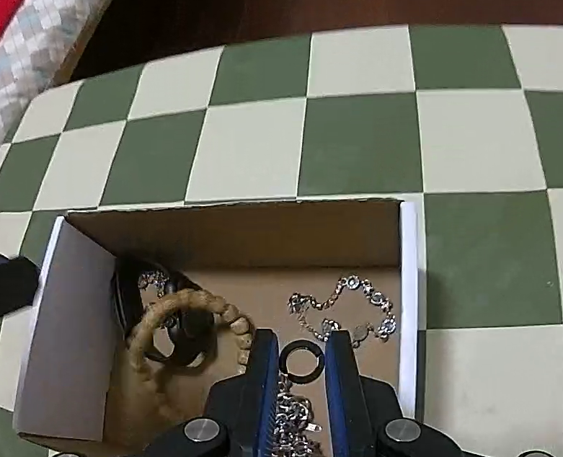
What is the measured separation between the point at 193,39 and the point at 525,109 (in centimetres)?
98.6

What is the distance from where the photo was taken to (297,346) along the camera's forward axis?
22.3 cm

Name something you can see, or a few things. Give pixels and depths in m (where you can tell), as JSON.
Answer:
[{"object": "black ring", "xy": [302, 376]}, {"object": "silver link bracelet", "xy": [355, 311]}, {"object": "open cardboard box", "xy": [231, 238], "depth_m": 0.217}]

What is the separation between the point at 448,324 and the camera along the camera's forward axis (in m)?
0.209

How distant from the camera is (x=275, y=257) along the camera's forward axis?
23.1 cm

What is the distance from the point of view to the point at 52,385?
0.195 metres

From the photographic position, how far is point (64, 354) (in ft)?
0.678

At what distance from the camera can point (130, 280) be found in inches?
10.19

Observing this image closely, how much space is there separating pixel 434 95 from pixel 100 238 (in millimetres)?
225

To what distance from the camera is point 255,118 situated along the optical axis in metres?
0.299

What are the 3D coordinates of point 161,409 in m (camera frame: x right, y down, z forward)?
(-0.068, 0.101, 0.228)

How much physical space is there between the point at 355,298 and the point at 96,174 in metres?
0.218

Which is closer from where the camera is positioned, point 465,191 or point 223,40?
point 465,191

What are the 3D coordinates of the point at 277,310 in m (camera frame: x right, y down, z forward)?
(-0.002, 0.044, 0.235)

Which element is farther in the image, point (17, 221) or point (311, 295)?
point (17, 221)

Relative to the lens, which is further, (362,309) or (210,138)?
(210,138)

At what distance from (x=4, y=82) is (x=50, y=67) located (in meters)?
0.066

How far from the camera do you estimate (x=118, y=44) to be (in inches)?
45.26
